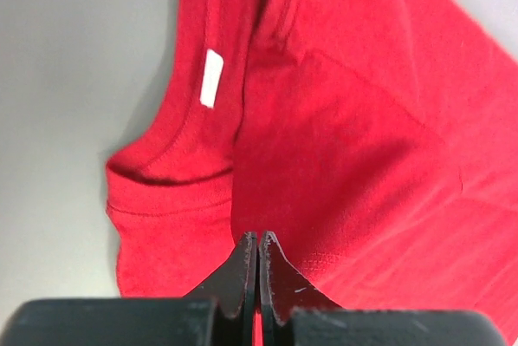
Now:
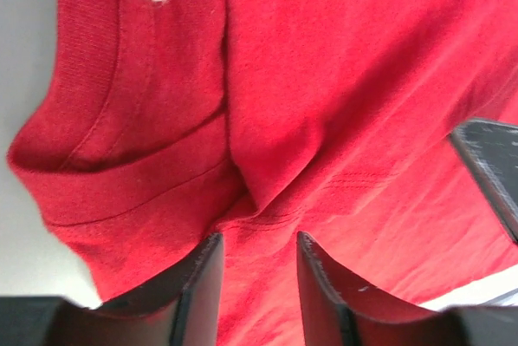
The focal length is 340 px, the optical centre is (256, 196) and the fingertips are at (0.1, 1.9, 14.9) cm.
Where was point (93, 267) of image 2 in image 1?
[124, 244]
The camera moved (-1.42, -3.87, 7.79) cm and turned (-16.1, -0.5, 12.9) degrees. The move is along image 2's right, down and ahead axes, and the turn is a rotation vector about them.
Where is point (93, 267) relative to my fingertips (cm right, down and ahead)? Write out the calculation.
Match in image 1: (124, 244)
Lens distortion: small
Corrected for the turn = (124, 244) rotated by (16.1, 0.5, -12.9) degrees = (132, 176)
Disparity in y = 176 − 267 = -91 px
Pixels from centre = 176 − 196 = -20 px
Depth = (focal length × move down − pixels from centre × move ahead) / disparity = (340 × (-3.87) − (-20) × 7.79) / (-91) = (-1315.8 − (-155.8)) / (-91) = -1160 / (-91) = 12.7 cm
Right of the camera = (x − centre x) × depth / focal length = (93 − 256) × 12.7 / 340 = -6.1 cm
Down from the camera = (y − centre y) × depth / focal length = (267 − 196) × 12.7 / 340 = 2.7 cm
From the fingertips = (right, down, depth) − fingertips = (-6.1, 2.7, 12.7) − (0.1, 1.9, 14.9) = (-6.2, 0.8, -2.2) cm
If I closed now, would that point be between the fingertips? no
